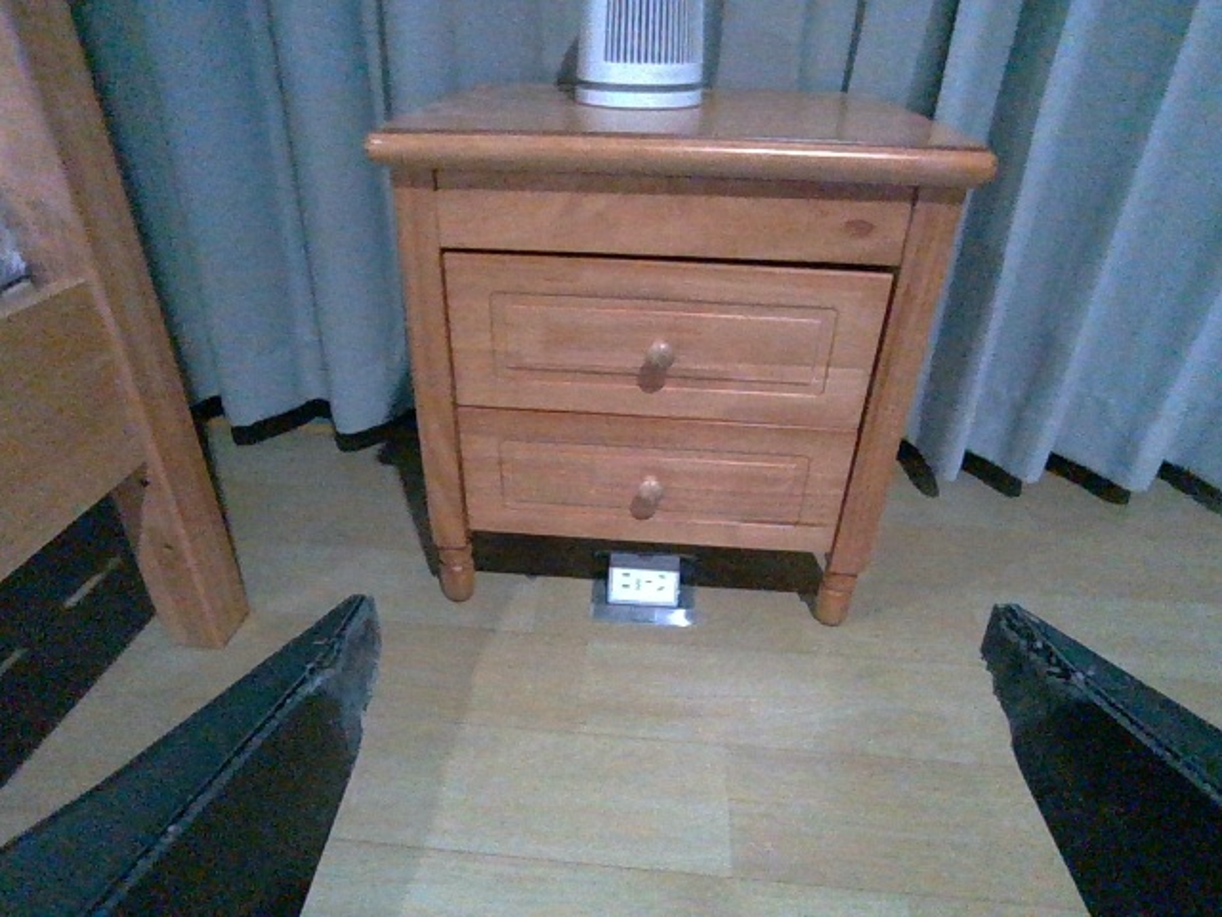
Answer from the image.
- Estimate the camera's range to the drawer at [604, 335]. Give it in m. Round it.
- 0.64 metres
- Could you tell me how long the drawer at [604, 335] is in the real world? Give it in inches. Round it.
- 14 inches
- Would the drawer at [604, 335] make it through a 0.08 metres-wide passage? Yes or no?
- no
